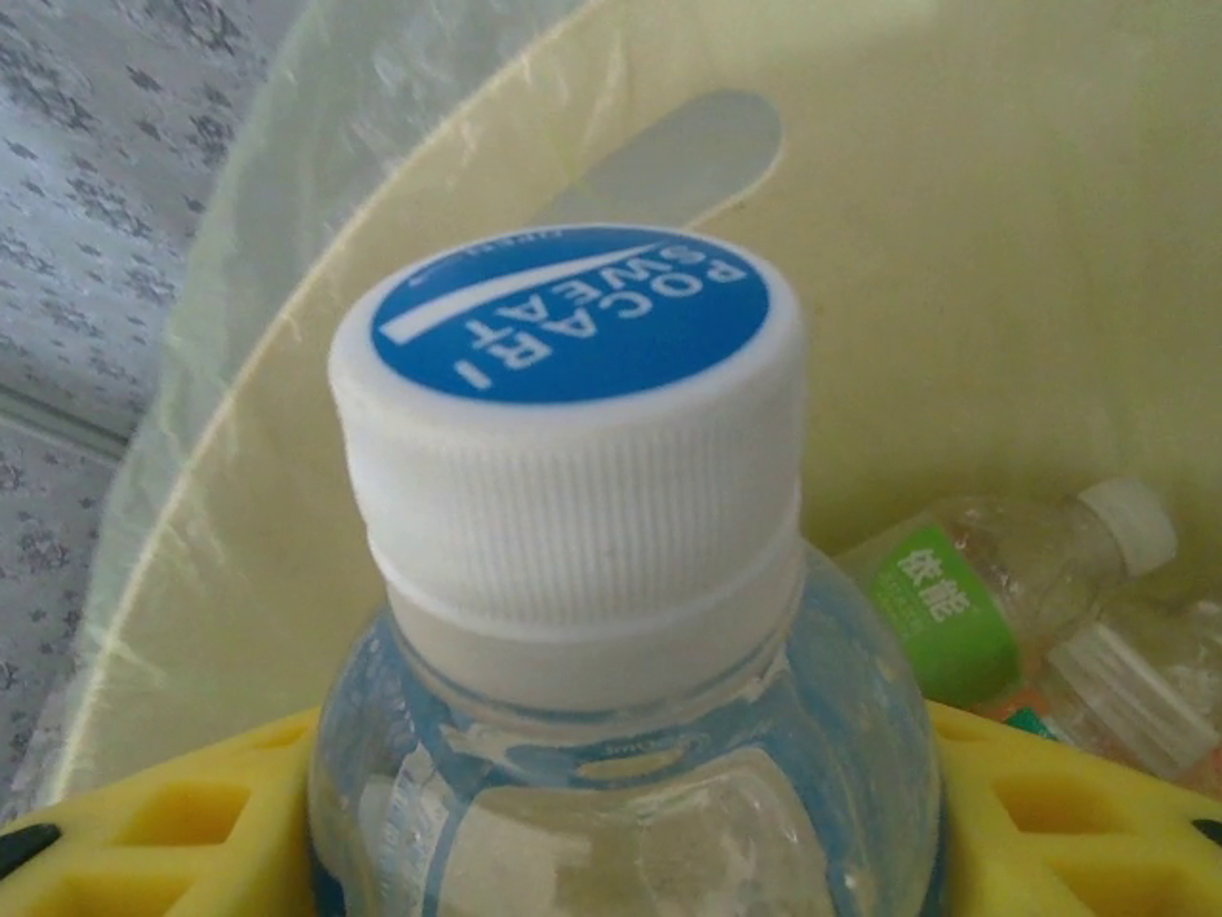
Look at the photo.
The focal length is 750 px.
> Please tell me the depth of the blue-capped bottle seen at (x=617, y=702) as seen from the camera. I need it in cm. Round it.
6 centimeters
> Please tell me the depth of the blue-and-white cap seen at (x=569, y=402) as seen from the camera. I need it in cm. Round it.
5 centimeters
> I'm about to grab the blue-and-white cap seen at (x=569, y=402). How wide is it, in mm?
36 millimeters
